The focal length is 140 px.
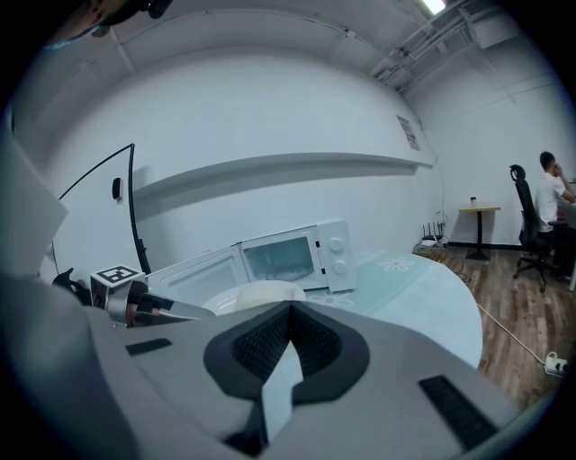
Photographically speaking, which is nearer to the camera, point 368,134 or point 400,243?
point 368,134

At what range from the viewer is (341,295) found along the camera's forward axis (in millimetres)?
451

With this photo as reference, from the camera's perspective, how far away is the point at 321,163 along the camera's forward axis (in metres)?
1.117

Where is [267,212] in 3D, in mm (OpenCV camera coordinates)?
(-160, -145, 979)

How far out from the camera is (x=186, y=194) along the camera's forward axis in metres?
0.810

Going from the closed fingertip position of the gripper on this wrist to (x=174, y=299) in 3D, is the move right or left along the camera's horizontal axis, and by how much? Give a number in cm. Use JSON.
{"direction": "left", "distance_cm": 31.1}

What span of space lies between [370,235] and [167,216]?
5.743 ft

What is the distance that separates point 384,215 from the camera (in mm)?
1332

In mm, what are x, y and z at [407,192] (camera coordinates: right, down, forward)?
(1635, -553, 1506)

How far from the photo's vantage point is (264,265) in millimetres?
754

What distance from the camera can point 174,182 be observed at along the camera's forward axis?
2.371 ft

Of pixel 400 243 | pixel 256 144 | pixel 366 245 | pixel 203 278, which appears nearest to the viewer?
pixel 203 278

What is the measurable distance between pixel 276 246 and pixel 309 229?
0.369 metres

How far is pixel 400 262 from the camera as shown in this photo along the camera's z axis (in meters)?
0.529

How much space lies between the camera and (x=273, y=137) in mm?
834

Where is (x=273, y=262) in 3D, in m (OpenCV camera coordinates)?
(-0.102, 0.189, 0.825)

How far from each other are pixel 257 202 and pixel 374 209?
1172 millimetres

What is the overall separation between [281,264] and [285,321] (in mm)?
735

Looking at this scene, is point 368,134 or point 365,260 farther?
point 368,134

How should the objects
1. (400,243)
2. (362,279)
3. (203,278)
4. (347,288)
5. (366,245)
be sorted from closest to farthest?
1. (203,278)
2. (347,288)
3. (362,279)
4. (366,245)
5. (400,243)

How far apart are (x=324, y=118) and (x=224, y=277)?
1388 millimetres

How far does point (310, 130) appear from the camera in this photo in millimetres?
919

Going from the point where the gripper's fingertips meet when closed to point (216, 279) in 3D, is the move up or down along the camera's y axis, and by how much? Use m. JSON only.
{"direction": "down", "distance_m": 0.120}

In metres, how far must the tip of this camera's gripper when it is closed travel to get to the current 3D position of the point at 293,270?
0.587

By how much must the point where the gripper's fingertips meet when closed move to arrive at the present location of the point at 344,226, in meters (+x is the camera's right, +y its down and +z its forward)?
(0.183, -0.071, 0.314)

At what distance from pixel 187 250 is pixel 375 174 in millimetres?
1907

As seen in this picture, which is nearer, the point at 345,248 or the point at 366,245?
the point at 345,248
